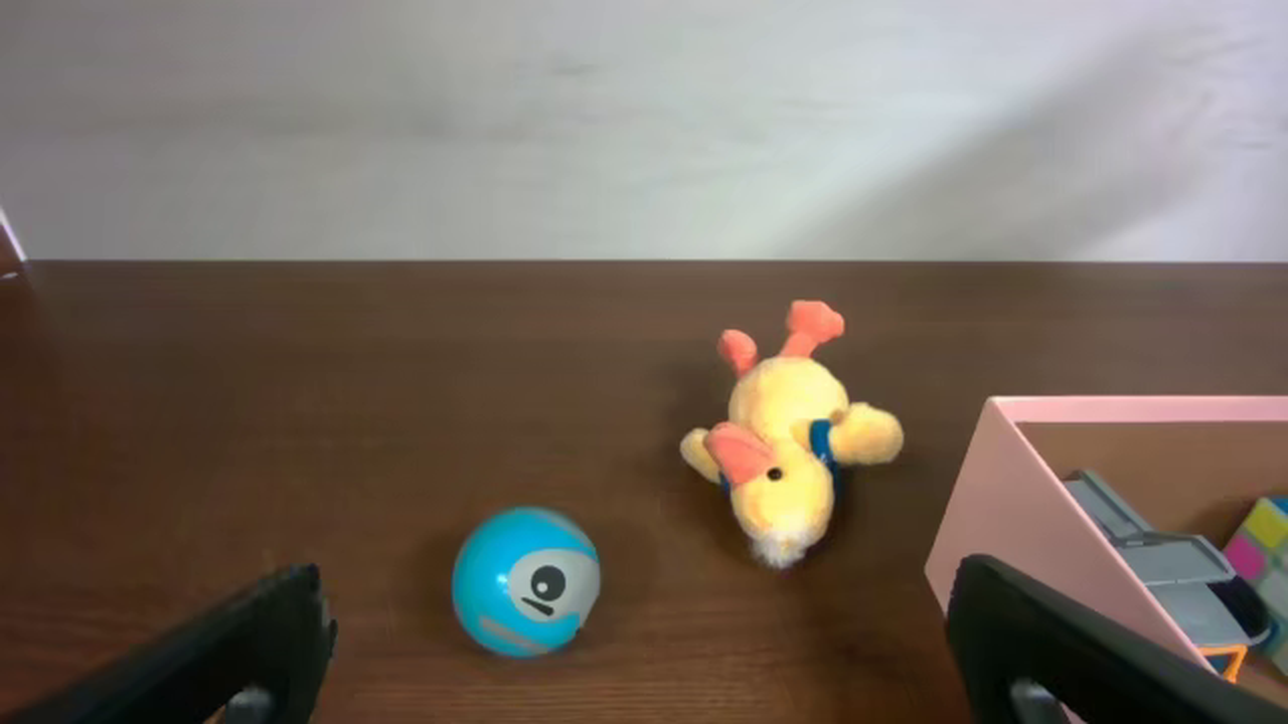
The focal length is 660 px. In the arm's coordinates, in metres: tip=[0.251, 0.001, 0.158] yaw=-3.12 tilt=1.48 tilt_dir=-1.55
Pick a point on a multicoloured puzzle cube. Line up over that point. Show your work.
Multicoloured puzzle cube: pixel (1258, 544)
Where the gripper would land: below the picture
Gap right in the picture: about 0.267 m
Gap up in the picture: about 0.135 m
Picture right, in the arm's axes = (cos(yaw), sin(yaw)) = (cos(-3.12), sin(-3.12)) = (-1.000, -0.022)
Picture up, in the arm's axes = (-sin(yaw), cos(yaw)) = (0.022, -1.000)
Move = gap right * picture right + gap up * picture up = 0.267 * (-1.000, -0.022) + 0.135 * (0.022, -1.000) = (-0.264, -0.141) m
Target = tip + move = (0.251, 0.001) + (-0.264, -0.141) = (-0.013, -0.140) m
Distance to move = sqrt((-0.264)^2 + (-0.141)^2) = 0.299 m
Lined up already (within 0.02 m)? 0.299 >= 0.02, so no
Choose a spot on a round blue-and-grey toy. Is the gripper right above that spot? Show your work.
Round blue-and-grey toy: pixel (526, 576)
Where the gripper would land: below the picture
Gap right in the picture: about -0.041 m
Gap up in the picture: about 0.102 m
Picture right, in the arm's axes = (cos(yaw), sin(yaw)) = (cos(-3.12), sin(-3.12)) = (-1.000, -0.022)
Picture up, in the arm's axes = (-sin(yaw), cos(yaw)) = (0.022, -1.000)
Move = gap right * picture right + gap up * picture up = -0.041 * (-1.000, -0.022) + 0.102 * (0.022, -1.000) = (0.043, -0.101) m
Target = tip + move = (0.251, 0.001) + (0.043, -0.101) = (0.294, -0.100) m
Distance to move = sqrt(0.043^2 + (-0.101)^2) = 0.110 m
Lined up (within 0.02 m)? 0.110 >= 0.02, so no
